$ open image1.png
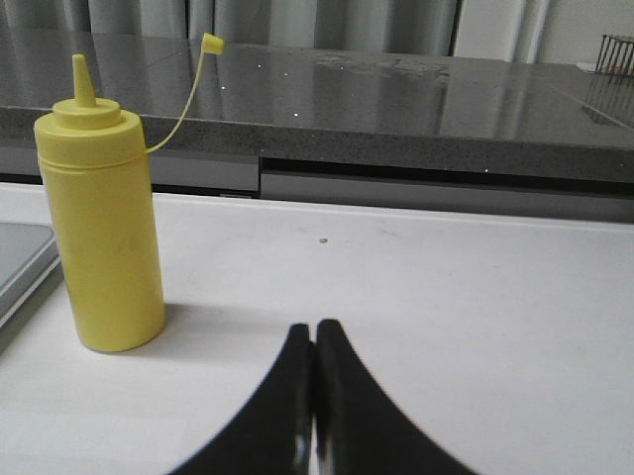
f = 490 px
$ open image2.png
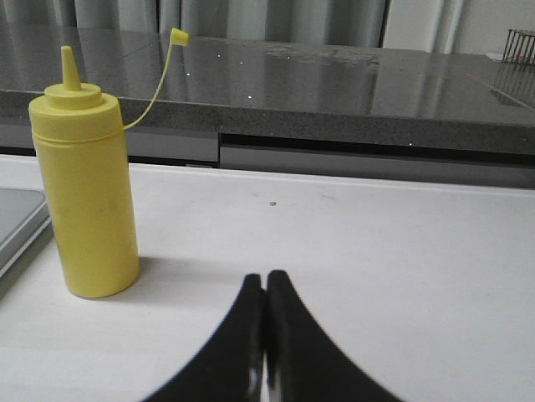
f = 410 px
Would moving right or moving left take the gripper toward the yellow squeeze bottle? left
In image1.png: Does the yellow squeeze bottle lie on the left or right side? left
